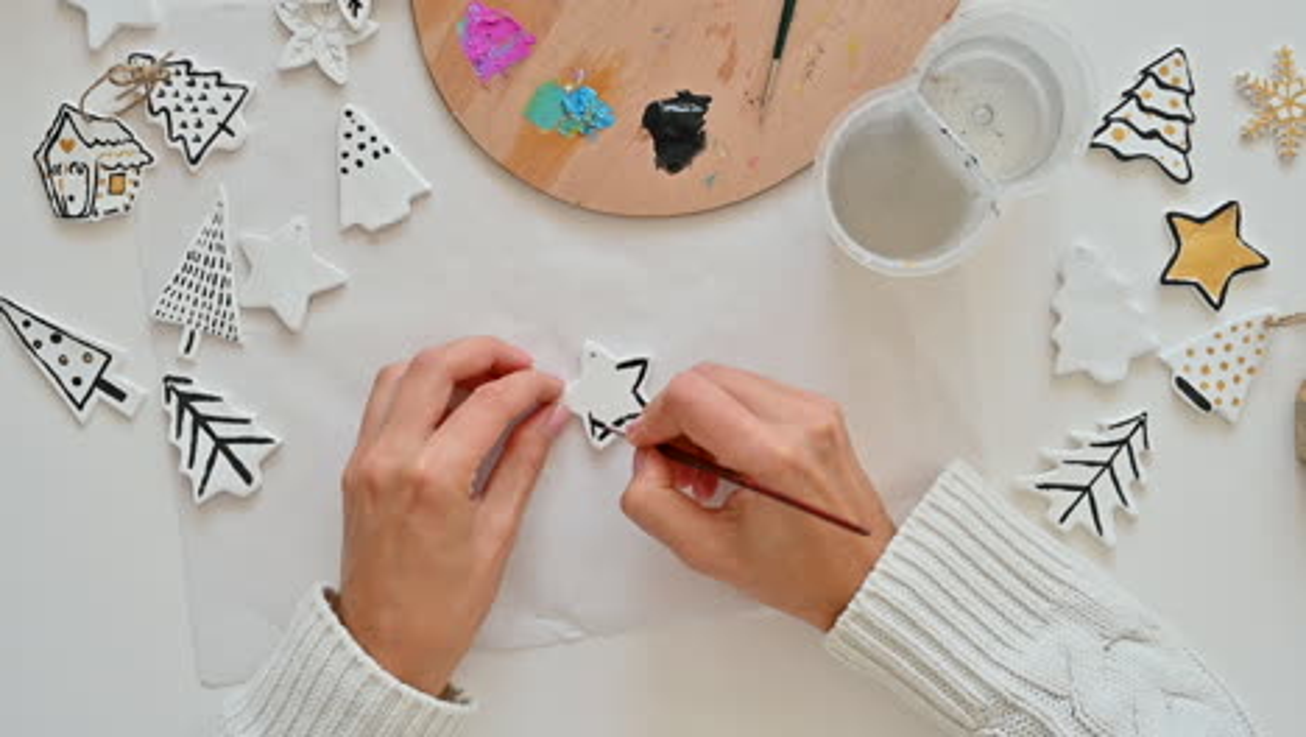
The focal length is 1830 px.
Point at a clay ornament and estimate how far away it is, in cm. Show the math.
Location: (202, 286)
Edges: (191, 358), (221, 188)
Apparent size = sqrt((221 - 191)**2 + (358 - 188)**2) = 173 px
Physical size ~ 9.1 cm
Distance = focal length * physical size / apparent size = 1830 * 9.1 / 173 = 96.3 cm
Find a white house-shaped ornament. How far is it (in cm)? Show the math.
Location: (90, 166)
Edges: (59, 110), (118, 213)
Apparent size = sqrt((118 - 59)**2 + (213 - 110)**2) = 119 px
Physical size ~ 6.2 cm
Distance = focal length * physical size / apparent size = 1830 * 6.2 / 119 = 95.3 cm
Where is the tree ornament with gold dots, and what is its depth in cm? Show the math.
Location: (1153, 118)
Edges: (1142, 157), (1179, 48)
Apparent size = sqrt((1179 - 1142)**2 + (157 - 48)**2) = 115 px
Physical size ~ 6.0 cm
Distance = focal length * physical size / apparent size = 1830 * 6.0 / 115 = 95.5 cm
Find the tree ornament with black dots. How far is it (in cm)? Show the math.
Location: (372, 174)
Edges: (350, 107), (389, 224)
Apparent size = sqrt((389 - 350)**2 + (224 - 107)**2) = 123 px
Physical size ~ 6.5 cm
Distance = focal length * physical size / apparent size = 1830 * 6.5 / 123 = 96.7 cm
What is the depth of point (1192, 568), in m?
0.97
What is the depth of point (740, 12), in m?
0.94
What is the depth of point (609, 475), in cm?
96.8
